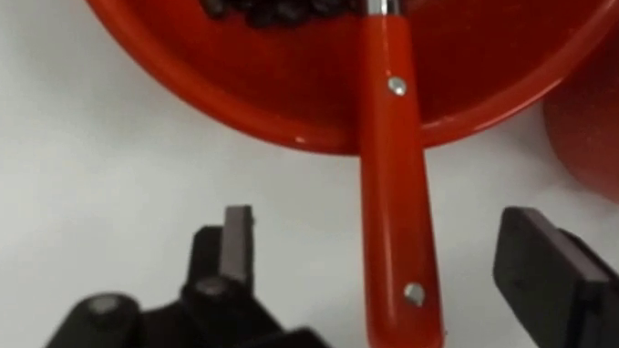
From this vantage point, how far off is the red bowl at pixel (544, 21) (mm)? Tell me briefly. 188 mm.
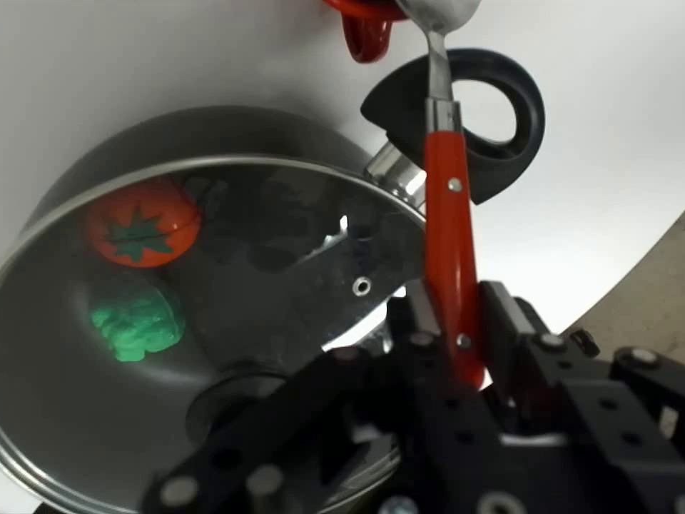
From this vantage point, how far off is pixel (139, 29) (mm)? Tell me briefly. 269 mm.
